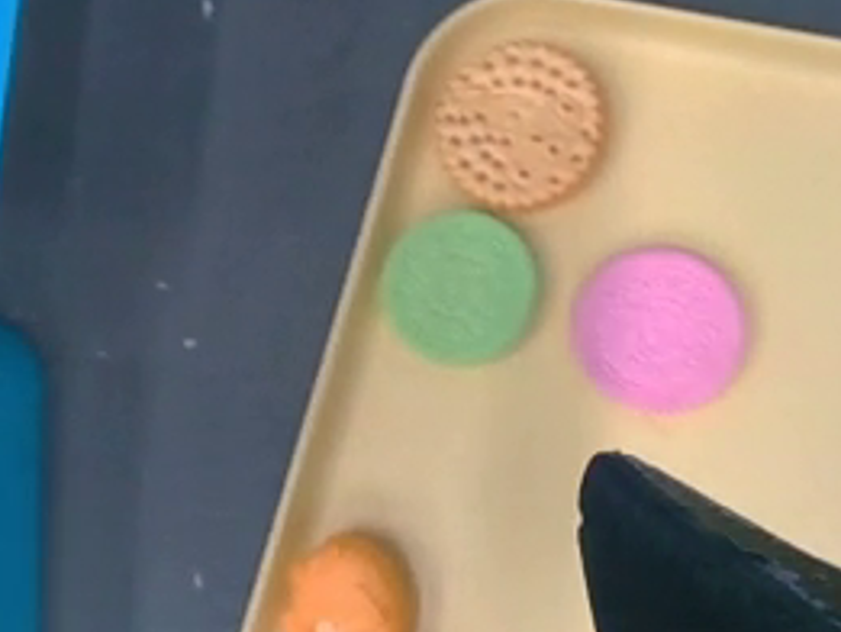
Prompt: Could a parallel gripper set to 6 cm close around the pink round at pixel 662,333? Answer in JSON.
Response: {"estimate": true}

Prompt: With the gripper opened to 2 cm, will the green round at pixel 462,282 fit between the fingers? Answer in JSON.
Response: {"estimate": false}

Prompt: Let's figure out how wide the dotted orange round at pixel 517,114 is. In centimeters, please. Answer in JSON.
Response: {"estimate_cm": 4.6}

